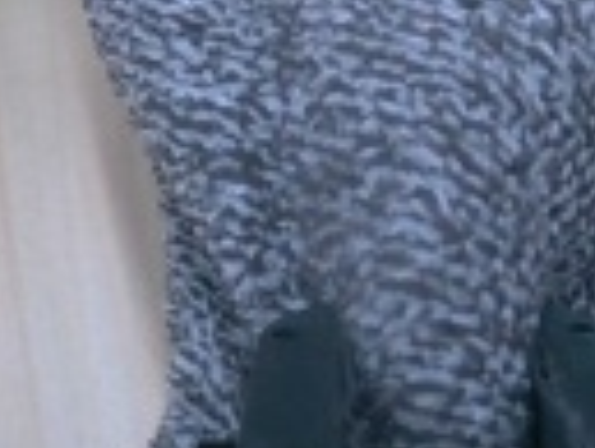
Operator: how much further is pixel (126,228) than pixel (412,265) from the cam
(Unit: inches)
Robot: 4
Operator: What depth would a depth sensor at the camera report for pixel (99,390)? (Unit: inches)
Robot: 7
Operator: Figure out whether pixel (11,43) or pixel (48,445) is nearer the camera.
Robot: pixel (48,445)
Operator: What distance is pixel (136,357) from the camera at? (Unit: inches)
Robot: 7
Operator: Let me know the depth of pixel (578,381). (Unit: inches)
Robot: 3
Operator: Checking: how far is pixel (99,390) from pixel (578,381)? (Unit: inches)
Robot: 5
Operator: Checking: how far is pixel (412,265) from pixel (126,228)? (Unit: inches)
Robot: 4
